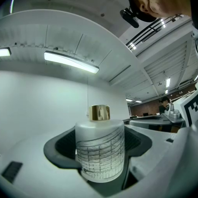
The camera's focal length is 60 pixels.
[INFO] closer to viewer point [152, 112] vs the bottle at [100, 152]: The bottle at [100, 152].
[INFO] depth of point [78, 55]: 109.5cm.
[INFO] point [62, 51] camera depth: 92.8cm.
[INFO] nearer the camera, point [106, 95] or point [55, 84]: Point [55, 84].
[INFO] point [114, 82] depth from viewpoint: 209.3cm.
